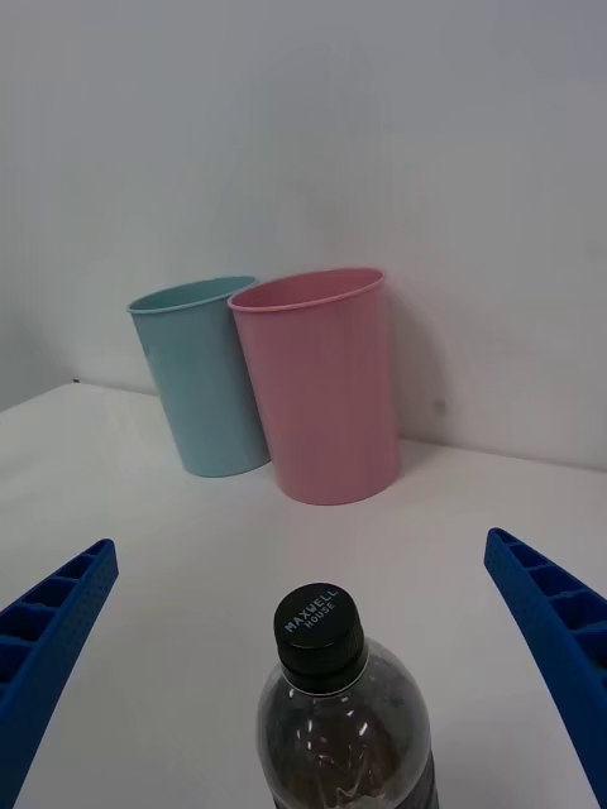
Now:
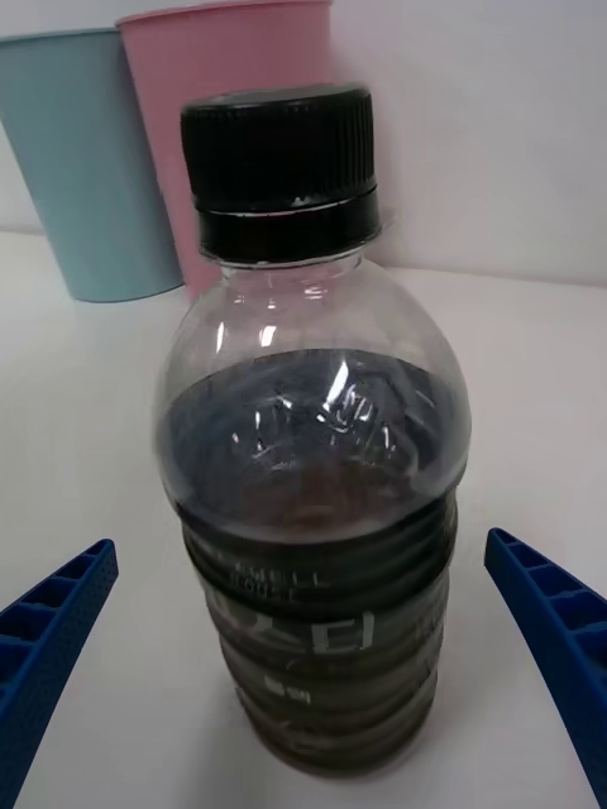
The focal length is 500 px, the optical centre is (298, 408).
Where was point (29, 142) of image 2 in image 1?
[163, 367]
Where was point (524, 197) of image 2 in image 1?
[556, 405]
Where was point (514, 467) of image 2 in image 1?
[527, 684]
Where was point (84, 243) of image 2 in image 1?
[196, 434]
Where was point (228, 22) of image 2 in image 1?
[308, 314]
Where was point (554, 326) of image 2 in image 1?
[583, 529]
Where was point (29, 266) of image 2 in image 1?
[150, 430]
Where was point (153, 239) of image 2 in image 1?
[249, 429]
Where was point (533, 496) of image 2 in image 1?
[539, 717]
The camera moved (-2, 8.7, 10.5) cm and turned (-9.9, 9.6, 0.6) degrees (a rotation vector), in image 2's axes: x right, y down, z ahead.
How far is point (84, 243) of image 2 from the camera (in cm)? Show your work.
Same point in image 1: (196, 434)
Lens distortion: small
With the camera's turn undone = (196, 434) rotated by (9.9, -9.6, -0.6) degrees = (103, 348)
Shift in y = 348 - 243 = 105 px
Pixels from centre = 348 - 408 = -60 px
Depth = (focal length * move down - pixels from centre * move ahead) / shift = (500 * 8.7 - (-60) * 10.5) / 105 = (4350 - (-630)) / 105 = 4980 / 105 = 47.4 cm
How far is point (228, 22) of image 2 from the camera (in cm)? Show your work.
Same point in image 1: (308, 314)
Lens distortion: too large to triangulate
Depth ~ 31.0 cm
